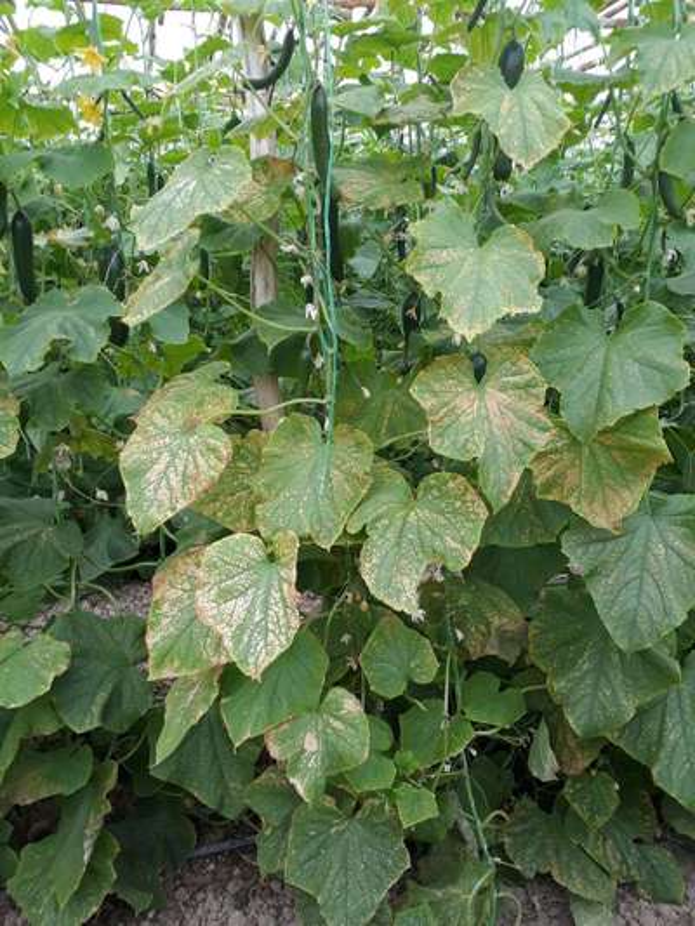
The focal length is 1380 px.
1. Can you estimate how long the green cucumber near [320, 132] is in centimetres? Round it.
13
